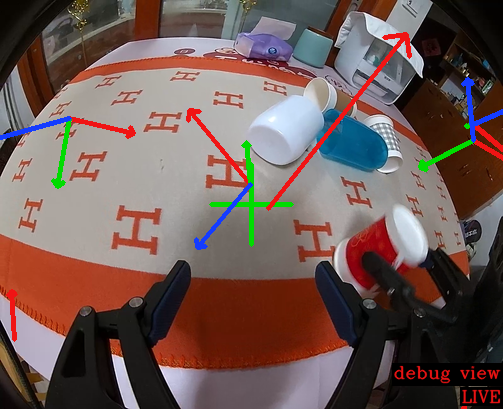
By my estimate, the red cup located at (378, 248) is 131 mm from the camera.
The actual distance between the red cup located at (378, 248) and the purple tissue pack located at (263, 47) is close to 510 mm.
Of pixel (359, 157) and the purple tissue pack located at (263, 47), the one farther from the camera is the purple tissue pack located at (263, 47).
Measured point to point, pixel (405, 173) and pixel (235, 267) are 400 mm apart.
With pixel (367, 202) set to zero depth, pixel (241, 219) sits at -54 mm.
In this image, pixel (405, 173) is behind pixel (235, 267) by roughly 152 mm.
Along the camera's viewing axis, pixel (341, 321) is 72 mm out.
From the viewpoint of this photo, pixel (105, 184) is 160 mm away.
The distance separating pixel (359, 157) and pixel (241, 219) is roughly 189 mm.
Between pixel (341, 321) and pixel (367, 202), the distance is 212 mm.
